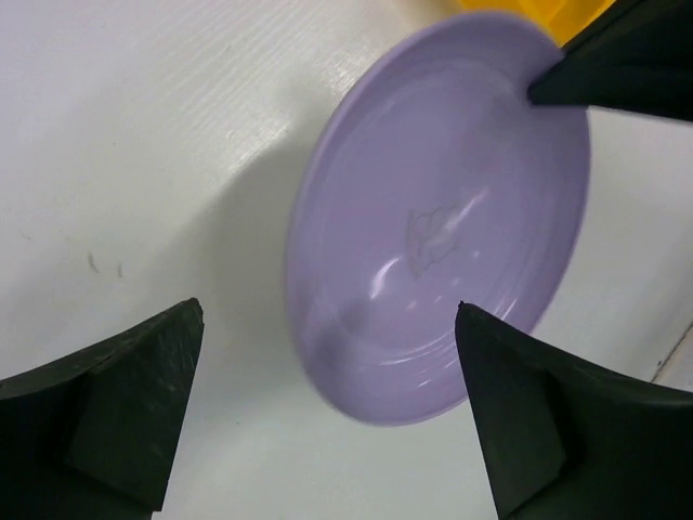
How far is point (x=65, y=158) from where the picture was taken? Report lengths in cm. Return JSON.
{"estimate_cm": 25.9}
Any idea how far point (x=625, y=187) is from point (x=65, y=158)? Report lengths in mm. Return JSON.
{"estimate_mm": 477}
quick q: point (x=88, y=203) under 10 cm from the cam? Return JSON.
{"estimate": false}
